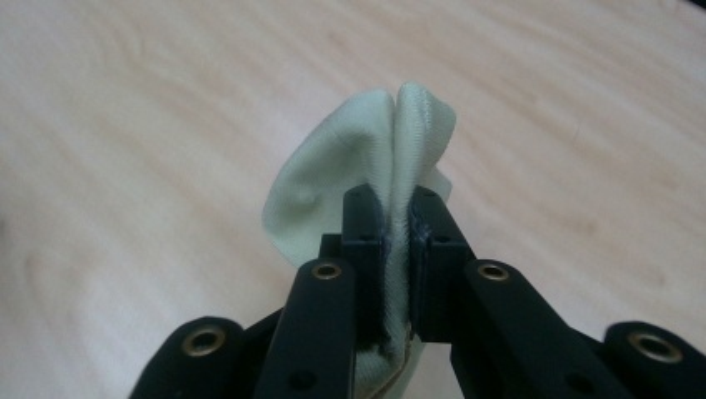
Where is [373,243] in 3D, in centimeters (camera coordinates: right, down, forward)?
(0.5, 0.9, 7.7)

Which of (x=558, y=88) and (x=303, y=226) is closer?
(x=303, y=226)

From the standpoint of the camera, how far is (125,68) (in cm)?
23.7

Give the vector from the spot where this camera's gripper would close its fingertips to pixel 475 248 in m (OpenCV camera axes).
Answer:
(0.059, 0.018, 0.086)

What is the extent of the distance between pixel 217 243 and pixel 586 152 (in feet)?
0.76

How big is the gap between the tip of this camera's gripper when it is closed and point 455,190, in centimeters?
11.4

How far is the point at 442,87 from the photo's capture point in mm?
247

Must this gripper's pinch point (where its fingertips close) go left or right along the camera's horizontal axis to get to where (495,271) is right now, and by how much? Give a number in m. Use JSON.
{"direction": "right", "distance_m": 0.020}

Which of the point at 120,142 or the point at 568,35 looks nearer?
the point at 120,142

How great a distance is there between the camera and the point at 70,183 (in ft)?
0.66

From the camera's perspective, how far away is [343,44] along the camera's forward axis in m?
0.26

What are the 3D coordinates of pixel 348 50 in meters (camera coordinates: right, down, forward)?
(-0.002, -0.107, 0.257)

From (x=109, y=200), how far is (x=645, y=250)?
11.86 inches

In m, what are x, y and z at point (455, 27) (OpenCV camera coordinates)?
(0.080, -0.133, 0.275)

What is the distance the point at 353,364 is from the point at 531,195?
195 mm

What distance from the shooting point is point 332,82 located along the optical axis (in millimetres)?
244

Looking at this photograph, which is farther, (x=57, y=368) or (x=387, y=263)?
(x=57, y=368)

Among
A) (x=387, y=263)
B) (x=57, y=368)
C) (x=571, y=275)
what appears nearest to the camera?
(x=387, y=263)

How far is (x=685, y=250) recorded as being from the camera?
0.672 ft

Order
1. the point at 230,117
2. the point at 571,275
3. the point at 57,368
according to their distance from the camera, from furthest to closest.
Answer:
the point at 230,117 → the point at 571,275 → the point at 57,368

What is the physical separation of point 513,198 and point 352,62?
0.463ft

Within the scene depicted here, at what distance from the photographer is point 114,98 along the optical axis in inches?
8.91

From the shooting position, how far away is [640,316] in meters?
0.19

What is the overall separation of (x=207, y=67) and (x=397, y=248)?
212 mm

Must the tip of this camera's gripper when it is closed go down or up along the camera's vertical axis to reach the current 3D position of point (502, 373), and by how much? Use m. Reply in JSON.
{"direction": "down", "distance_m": 0.018}

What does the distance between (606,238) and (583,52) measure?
0.15 metres

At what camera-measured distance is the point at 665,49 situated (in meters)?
0.28
